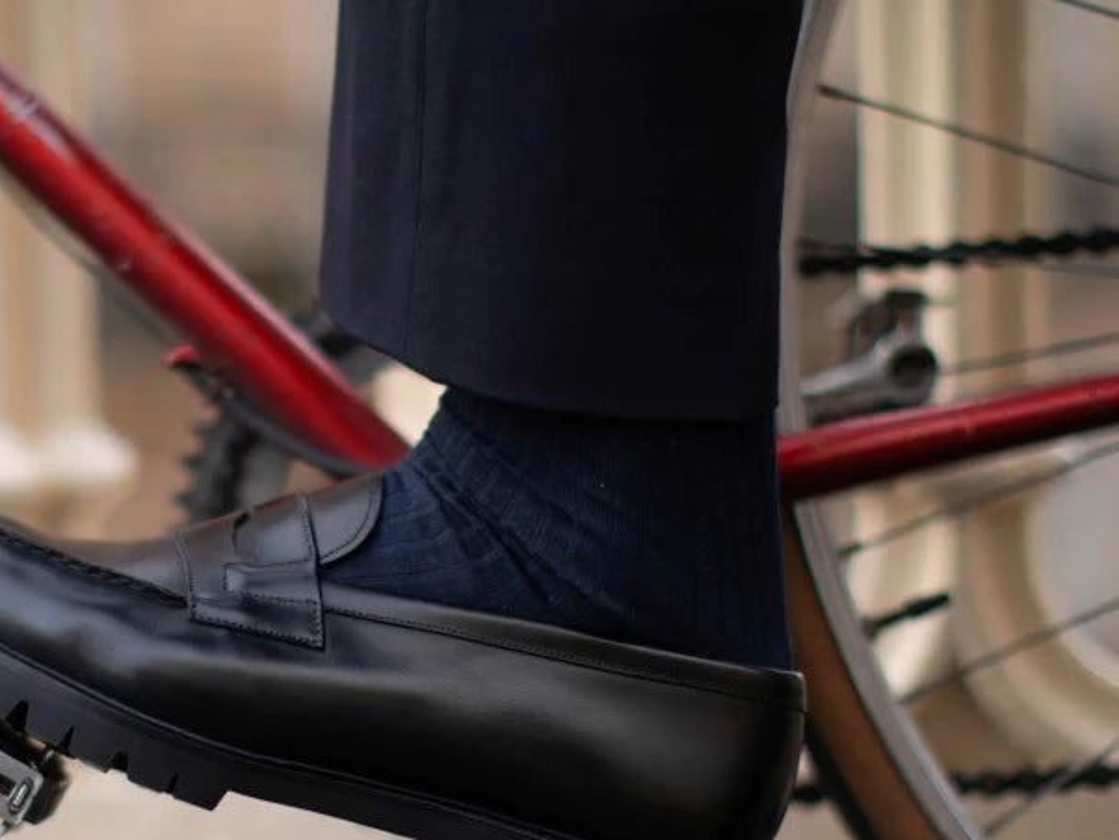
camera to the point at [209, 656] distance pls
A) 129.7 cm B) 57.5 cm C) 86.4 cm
C)
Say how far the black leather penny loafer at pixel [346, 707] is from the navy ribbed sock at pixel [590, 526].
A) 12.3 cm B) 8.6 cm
B)
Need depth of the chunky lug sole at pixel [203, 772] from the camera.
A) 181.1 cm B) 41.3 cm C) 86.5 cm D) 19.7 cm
C)
